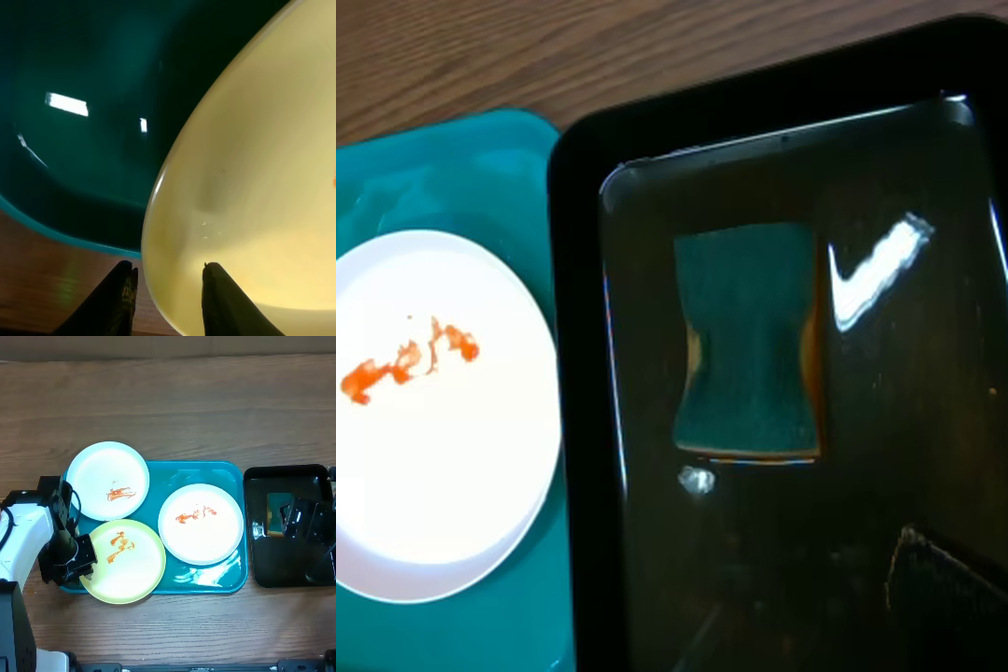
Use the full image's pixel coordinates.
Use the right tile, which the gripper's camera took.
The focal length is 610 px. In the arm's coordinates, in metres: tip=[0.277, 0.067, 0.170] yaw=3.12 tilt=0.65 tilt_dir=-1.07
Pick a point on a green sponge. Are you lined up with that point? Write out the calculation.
Green sponge: at (749, 344)
Going straight down, the gripper lands at: (746, 466)
Offset right in the image ≈ 0.004 m
Offset up in the image ≈ 0.050 m
Image right, in the arm's axes = (cos(yaw), sin(yaw)) = (cos(3.12), sin(3.12)) = (-1.000, 0.022)
Image up, in the arm's axes = (-sin(yaw), cos(yaw)) = (-0.022, -1.000)
Move = offset right × image right + offset up × image up = 0.004 × (-1.000, 0.022) + 0.050 × (-0.022, -1.000) = (-0.005, -0.050) m
New position = tip + move = (0.277, 0.067) + (-0.005, -0.050) = (0.272, 0.017) m
Distance to move = √((-0.005)² + (-0.050)²) = 0.050 m
Lined up (within 0.02 m)? 0.050 ≥ 0.02, so no
